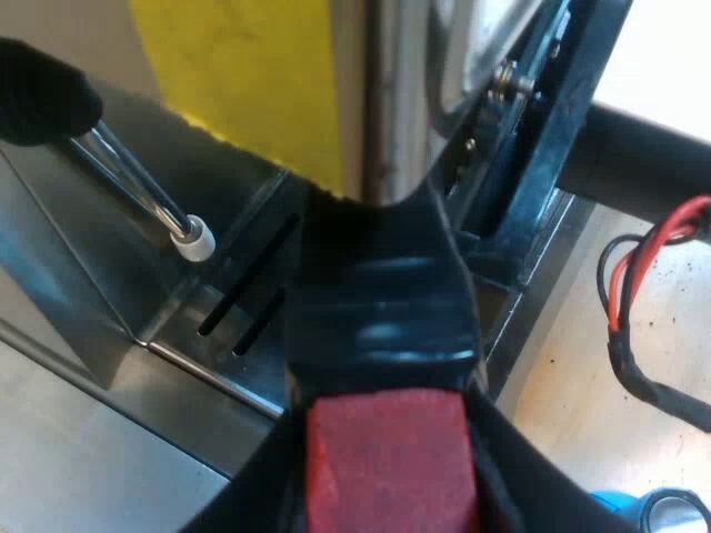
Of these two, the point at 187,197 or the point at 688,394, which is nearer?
the point at 187,197

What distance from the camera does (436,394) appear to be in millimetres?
86

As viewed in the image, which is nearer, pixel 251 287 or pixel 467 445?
pixel 467 445

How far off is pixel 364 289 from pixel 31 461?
0.193 meters

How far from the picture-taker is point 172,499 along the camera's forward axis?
0.744 ft

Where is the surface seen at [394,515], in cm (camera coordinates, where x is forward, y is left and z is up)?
(7.9, -0.4, -2.7)

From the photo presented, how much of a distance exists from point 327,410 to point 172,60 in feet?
0.148

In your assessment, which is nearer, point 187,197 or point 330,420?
point 330,420

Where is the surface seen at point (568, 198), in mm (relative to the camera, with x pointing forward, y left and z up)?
(288, -87, 36)

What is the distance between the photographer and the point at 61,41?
8.6 centimetres

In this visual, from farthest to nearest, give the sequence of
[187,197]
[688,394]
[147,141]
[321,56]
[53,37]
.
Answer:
[688,394] → [187,197] → [147,141] → [53,37] → [321,56]

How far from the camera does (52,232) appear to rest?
195 mm

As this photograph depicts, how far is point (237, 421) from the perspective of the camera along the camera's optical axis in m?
0.236

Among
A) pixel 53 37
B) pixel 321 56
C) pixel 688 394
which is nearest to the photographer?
pixel 321 56

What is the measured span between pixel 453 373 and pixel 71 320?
0.558 ft

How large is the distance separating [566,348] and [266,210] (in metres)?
0.152

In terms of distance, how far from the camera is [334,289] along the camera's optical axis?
90mm

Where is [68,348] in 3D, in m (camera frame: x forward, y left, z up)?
(0.226, 0.099, -0.022)

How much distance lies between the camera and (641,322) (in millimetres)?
323

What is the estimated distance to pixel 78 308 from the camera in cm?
21.9

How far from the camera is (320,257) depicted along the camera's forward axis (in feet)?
0.305

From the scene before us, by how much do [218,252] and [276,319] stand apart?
3.9 cm

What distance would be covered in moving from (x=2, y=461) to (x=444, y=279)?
0.207 m
